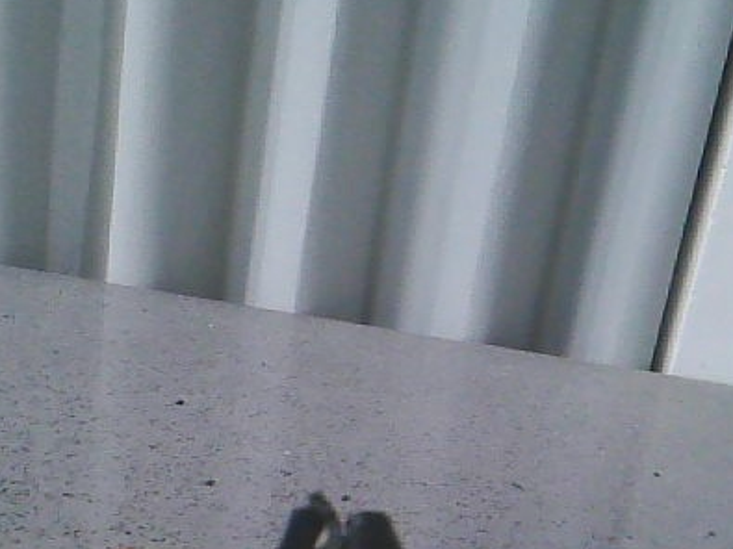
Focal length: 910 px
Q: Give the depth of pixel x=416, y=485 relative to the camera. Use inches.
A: 16.3 in
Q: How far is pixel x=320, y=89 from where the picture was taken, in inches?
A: 24.9 in
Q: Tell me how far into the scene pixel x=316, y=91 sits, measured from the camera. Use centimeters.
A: 63.4 cm
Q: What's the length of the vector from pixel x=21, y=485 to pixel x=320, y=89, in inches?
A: 14.2 in
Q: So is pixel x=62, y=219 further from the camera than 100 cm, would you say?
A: no
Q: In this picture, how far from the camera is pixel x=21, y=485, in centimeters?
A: 36.1 cm
